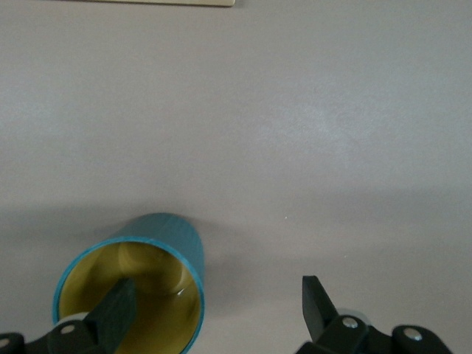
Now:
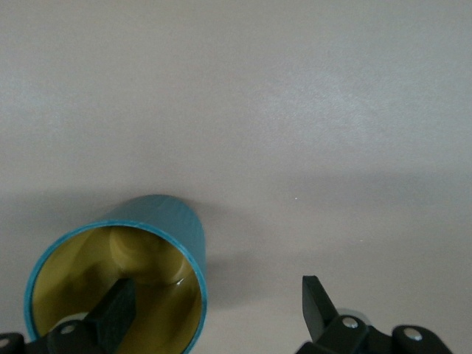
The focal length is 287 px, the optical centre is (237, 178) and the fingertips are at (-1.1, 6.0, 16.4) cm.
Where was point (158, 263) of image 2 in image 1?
[162, 275]
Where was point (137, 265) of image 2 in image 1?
[143, 276]
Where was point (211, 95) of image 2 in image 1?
[211, 126]
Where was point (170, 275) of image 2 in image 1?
[172, 285]
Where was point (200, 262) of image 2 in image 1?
[200, 273]
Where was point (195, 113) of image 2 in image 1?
[196, 141]
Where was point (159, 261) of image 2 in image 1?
[163, 273]
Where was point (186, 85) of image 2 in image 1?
[189, 117]
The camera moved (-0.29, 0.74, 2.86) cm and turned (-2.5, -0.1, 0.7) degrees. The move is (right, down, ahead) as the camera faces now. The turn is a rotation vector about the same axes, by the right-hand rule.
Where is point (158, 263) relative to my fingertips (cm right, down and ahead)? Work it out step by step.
Same point in image 1: (162, 275)
Lens distortion: small
With the camera's turn undone = (162, 275) rotated by (2.5, 0.1, -0.7) degrees = (165, 262)
Parallax in x = 165 − 158 = 7 px, too small to triangulate
Depth by eye ≈ 21.7 cm
Right of the camera = (x − centre x) × depth / focal length = (158 − 237) × 21.7 / 287 = -6.0 cm
Down from the camera = (y − centre y) × depth / focal length = (263 − 178) × 21.7 / 287 = 6.4 cm
Offset = (right, down, depth) − fingertips = (-6.0, 6.4, 21.7) − (-1.1, 6.0, 16.4) = (-4.9, 0.4, 5.3) cm
If I closed now, would that point be between the fingertips? no
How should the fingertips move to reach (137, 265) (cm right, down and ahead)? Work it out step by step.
Same point in image 1: (143, 276)
Lens distortion: small
With the camera's turn undone = (143, 276) rotated by (2.5, 0.1, -0.7) degrees = (146, 263)
Parallax in x = 146 − 137 = 9 px, too small to triangulate
Depth by eye ≈ 21.5 cm
Right of the camera = (x − centre x) × depth / focal length = (137 − 237) × 21.5 / 287 = -7.5 cm
Down from the camera = (y − centre y) × depth / focal length = (265 − 178) × 21.5 / 287 = 6.5 cm
Offset = (right, down, depth) − fingertips = (-7.5, 6.5, 21.5) − (-1.1, 6.0, 16.4) = (-6.4, 0.5, 5.1) cm
If I closed now, would that point be between the fingertips? no
